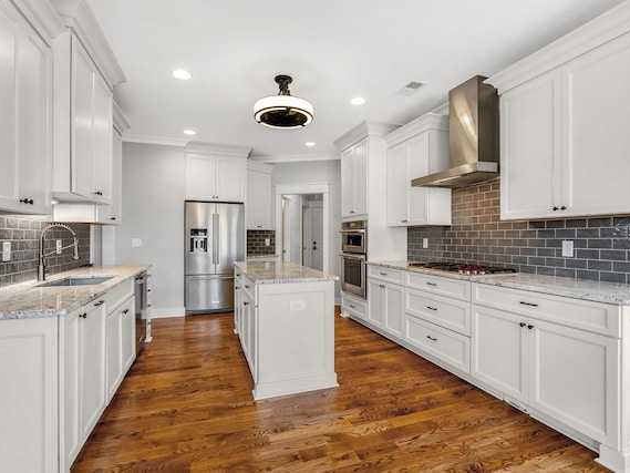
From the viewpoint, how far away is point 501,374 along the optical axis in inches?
91.8

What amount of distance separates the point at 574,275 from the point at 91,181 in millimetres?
3666

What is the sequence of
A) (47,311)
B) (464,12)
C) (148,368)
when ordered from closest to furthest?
1. (47,311)
2. (464,12)
3. (148,368)

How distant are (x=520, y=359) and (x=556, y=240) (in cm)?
102

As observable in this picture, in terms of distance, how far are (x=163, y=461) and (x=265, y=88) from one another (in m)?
3.00

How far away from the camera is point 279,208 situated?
589 cm

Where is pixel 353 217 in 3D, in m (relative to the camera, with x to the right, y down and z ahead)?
(0.53, -0.26, 4.63)

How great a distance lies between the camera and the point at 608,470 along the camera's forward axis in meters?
1.70

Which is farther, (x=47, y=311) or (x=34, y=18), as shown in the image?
(x=34, y=18)

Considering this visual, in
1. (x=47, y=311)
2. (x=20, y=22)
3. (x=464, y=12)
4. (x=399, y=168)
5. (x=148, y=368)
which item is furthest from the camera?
(x=399, y=168)

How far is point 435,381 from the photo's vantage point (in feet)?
9.05

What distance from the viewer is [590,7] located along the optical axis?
2047 millimetres

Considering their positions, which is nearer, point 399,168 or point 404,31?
point 404,31

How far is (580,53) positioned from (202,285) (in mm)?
4729

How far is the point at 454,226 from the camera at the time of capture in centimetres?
371

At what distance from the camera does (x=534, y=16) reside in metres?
2.14

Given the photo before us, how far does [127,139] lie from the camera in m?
4.61

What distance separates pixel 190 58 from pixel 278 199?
334 centimetres

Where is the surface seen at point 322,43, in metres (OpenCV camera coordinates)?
(0.06, -1.42, 2.48)

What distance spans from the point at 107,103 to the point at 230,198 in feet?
7.79

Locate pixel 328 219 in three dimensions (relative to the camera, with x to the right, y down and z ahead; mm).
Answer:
(223, -285, 5733)

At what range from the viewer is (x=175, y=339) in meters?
3.81

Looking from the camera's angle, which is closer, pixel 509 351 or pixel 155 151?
pixel 509 351
